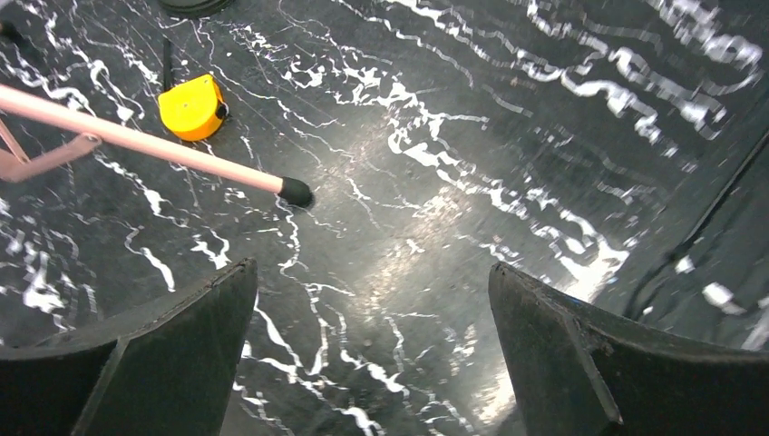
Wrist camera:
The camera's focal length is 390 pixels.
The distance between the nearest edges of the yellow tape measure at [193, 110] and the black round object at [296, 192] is 101 mm.
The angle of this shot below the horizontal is 71 degrees.
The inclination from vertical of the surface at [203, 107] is 87 degrees.
